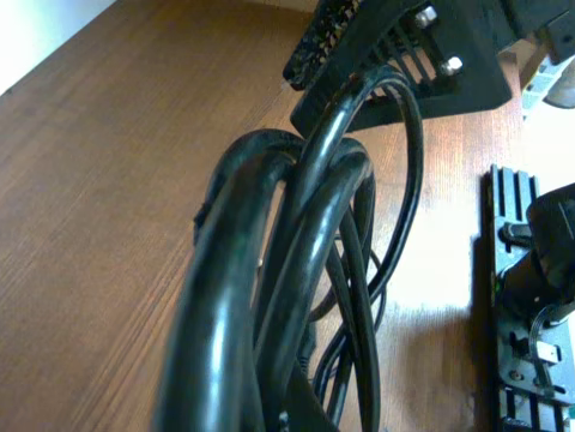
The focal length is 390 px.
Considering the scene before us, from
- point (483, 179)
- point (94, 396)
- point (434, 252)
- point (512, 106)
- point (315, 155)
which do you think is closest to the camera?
point (315, 155)

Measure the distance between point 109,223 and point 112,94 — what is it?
0.857 ft

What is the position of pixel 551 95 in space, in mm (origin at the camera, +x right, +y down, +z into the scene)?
(1307, -597, 1998)

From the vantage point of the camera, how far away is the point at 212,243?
0.200ft

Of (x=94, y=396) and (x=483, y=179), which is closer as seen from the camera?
(x=94, y=396)

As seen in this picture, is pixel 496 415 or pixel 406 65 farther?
pixel 496 415

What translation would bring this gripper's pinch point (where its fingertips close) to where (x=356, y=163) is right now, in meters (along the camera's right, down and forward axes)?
(0.024, -0.047, 0.004)

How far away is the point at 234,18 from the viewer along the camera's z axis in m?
0.780

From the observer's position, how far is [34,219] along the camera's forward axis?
45.8 centimetres

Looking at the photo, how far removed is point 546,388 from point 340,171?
1.275 ft

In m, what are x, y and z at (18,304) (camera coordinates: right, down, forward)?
(-0.287, 0.094, 0.394)

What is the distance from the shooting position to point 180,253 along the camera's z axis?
447mm

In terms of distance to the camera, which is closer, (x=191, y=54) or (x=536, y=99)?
(x=191, y=54)

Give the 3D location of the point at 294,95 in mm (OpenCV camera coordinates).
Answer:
(10, -198, 641)

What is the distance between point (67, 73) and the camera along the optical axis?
2.081 feet

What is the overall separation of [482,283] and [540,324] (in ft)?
0.253

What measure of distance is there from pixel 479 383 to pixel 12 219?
0.556 meters

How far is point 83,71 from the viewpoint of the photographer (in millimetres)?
642

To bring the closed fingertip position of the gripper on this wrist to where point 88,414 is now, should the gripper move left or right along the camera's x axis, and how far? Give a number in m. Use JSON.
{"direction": "left", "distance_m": 0.175}

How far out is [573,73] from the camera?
1.899 metres

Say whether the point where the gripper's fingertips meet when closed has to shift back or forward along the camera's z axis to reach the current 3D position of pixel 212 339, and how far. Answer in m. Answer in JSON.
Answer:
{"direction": "back", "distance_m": 0.043}

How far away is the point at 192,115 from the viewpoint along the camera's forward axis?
0.592 metres

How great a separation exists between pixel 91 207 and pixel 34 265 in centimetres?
9.6

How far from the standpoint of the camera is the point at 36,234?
0.446m

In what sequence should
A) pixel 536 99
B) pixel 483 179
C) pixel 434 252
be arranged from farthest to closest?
1. pixel 536 99
2. pixel 483 179
3. pixel 434 252

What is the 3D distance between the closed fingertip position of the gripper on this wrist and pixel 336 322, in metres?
0.336
